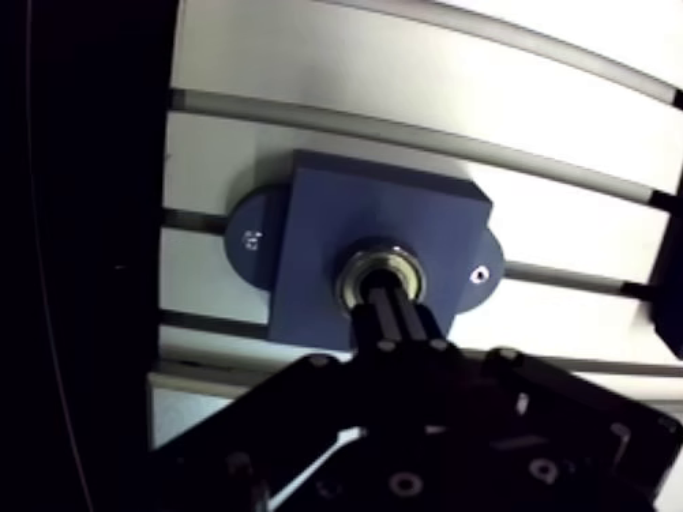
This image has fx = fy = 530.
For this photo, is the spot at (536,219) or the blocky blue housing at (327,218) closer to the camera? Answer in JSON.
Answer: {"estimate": "blocky blue housing at (327,218)"}
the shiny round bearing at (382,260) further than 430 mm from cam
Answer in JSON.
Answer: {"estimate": false}
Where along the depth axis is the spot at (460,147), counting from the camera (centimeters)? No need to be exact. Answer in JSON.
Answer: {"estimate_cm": 21}
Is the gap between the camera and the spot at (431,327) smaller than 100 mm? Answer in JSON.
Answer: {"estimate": false}
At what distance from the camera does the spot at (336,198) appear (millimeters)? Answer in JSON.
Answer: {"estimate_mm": 184}
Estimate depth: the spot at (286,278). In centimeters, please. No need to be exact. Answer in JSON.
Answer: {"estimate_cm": 20}
